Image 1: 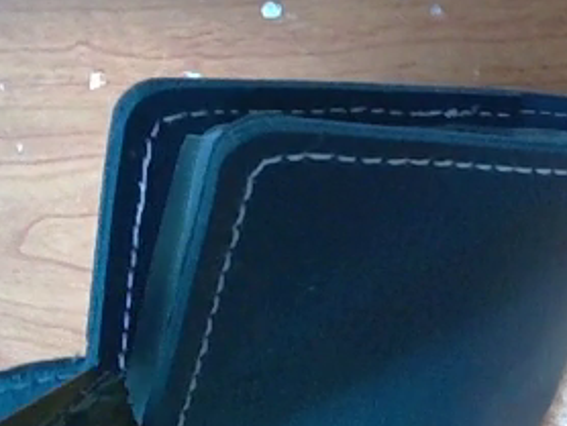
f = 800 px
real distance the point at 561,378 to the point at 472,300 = 4.6 cm
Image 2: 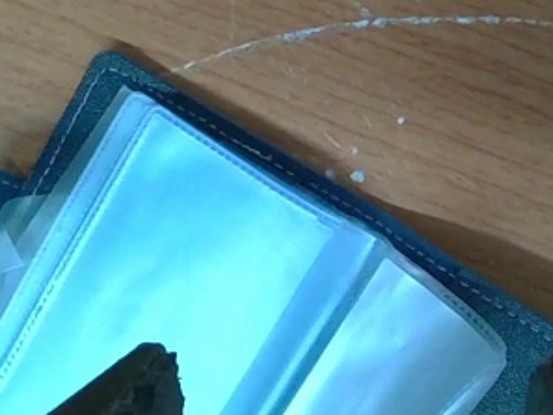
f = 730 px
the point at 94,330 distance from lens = 18.3 cm
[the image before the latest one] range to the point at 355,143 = 8.3 cm
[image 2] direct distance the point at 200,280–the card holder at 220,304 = 0.7 cm
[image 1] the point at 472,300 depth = 10.4 cm
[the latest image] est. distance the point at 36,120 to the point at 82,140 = 1.7 cm
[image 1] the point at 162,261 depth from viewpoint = 9.0 cm
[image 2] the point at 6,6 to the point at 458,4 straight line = 11.2 cm
